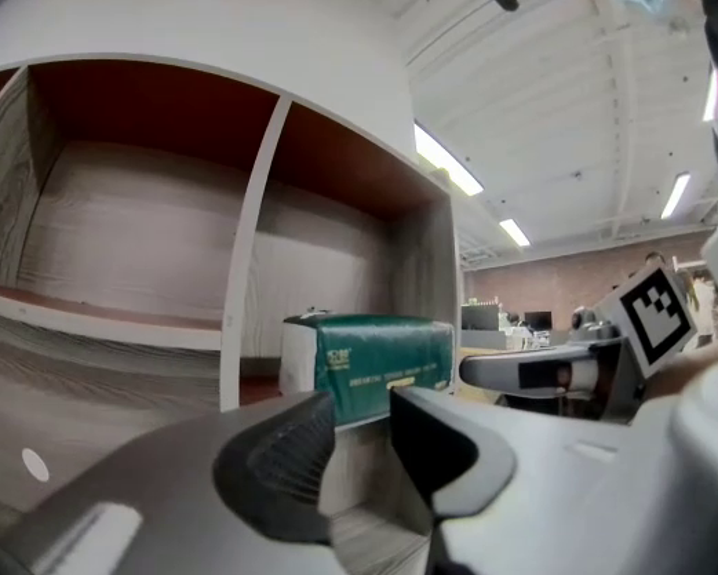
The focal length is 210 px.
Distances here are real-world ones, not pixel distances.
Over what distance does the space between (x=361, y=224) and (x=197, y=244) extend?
0.251 m

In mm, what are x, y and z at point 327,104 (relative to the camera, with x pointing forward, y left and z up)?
(327, 60, 361)

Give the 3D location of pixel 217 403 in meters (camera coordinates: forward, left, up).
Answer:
(0.190, 0.161, -0.132)

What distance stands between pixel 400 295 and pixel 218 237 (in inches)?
11.14

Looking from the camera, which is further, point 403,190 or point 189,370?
point 403,190

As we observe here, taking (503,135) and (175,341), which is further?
(503,135)

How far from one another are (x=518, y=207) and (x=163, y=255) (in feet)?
12.773

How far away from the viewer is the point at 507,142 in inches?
64.45

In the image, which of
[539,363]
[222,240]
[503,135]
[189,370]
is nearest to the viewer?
[539,363]

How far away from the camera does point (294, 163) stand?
0.774ft

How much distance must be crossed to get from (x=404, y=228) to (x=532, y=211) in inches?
147.84

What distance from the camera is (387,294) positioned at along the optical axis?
365 mm

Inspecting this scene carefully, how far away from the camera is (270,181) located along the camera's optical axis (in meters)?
0.264

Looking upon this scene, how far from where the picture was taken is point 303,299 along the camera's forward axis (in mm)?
277

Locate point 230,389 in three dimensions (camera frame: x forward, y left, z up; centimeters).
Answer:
(10.6, 7.7, -6.2)

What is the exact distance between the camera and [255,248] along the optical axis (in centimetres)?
24.5

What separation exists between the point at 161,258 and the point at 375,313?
31.0 centimetres

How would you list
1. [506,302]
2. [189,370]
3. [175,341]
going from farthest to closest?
[506,302]
[189,370]
[175,341]

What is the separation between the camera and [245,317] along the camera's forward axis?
229 mm

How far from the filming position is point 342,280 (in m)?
0.316

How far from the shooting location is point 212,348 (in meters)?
0.104

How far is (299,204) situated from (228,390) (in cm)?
26.1

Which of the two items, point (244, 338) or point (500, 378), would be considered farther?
point (244, 338)
